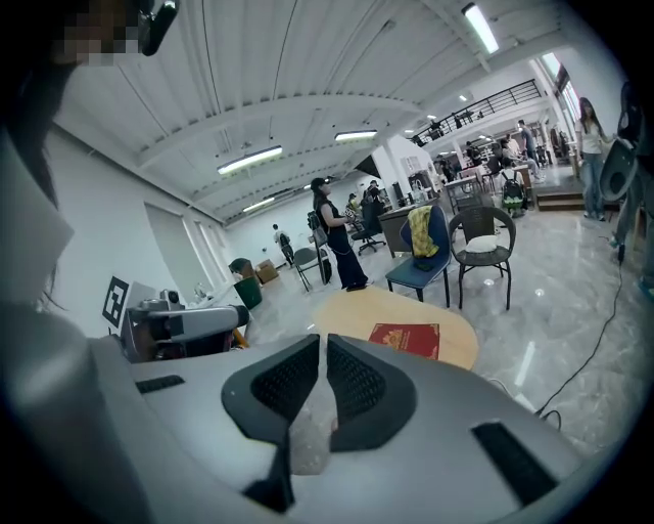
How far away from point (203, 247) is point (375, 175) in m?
6.172

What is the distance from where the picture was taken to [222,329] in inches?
4.72

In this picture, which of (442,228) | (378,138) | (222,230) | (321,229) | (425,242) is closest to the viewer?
(442,228)

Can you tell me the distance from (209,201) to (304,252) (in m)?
3.307

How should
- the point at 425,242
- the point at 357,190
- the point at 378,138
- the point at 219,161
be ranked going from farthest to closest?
the point at 357,190 > the point at 378,138 > the point at 219,161 > the point at 425,242

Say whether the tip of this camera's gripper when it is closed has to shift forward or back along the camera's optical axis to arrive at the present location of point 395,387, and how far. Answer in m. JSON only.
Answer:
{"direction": "back", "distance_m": 0.057}

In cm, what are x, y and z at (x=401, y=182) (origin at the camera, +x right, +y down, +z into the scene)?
(234.0, -242.9, 428.2)

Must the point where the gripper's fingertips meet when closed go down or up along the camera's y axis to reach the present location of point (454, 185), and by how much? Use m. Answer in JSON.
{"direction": "up", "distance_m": 1.834}

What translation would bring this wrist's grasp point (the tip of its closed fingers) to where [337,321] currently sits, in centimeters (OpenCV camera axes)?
(7.3, 32.3, 78.6)

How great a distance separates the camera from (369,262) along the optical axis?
2.794 m

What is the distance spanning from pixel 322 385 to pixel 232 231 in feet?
17.480

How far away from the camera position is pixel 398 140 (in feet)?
13.508

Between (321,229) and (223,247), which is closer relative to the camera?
(321,229)

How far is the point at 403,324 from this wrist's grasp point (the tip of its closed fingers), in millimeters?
625

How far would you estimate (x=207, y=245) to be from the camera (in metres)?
3.492

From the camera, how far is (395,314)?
0.728 meters

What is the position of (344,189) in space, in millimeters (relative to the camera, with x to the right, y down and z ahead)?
(665, -2574, 5358)

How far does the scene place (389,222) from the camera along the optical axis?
220.3 centimetres

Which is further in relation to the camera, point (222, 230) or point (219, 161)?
point (222, 230)

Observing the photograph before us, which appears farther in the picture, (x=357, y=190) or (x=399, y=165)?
(x=357, y=190)

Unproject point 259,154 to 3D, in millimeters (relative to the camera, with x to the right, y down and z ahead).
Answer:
(-1160, -1809, 2207)

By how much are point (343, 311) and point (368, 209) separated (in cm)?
272.7

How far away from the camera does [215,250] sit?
148.32 inches

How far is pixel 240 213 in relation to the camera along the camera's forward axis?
479.1 cm

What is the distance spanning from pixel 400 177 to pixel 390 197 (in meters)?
0.902

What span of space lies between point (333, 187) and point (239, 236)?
3730 millimetres

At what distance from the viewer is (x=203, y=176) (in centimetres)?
238.6
